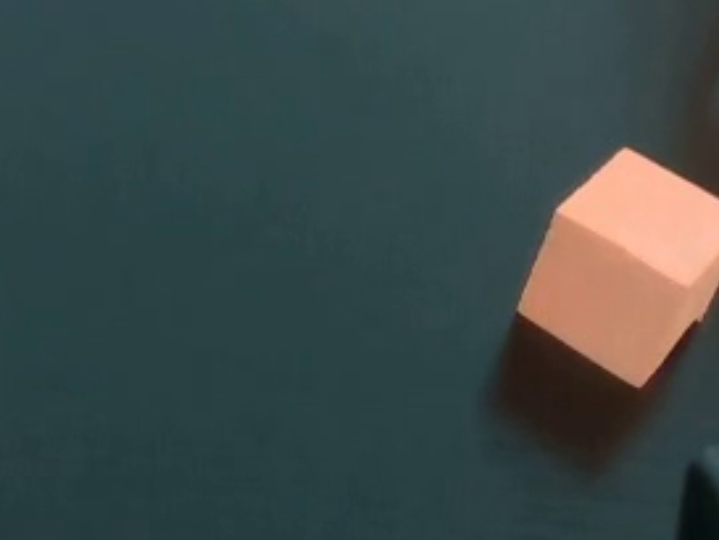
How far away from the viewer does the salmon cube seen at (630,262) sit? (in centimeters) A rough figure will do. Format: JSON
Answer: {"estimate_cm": 40}
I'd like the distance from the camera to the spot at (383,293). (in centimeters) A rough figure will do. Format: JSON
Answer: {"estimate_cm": 42}
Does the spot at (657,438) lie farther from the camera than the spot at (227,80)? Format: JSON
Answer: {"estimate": false}
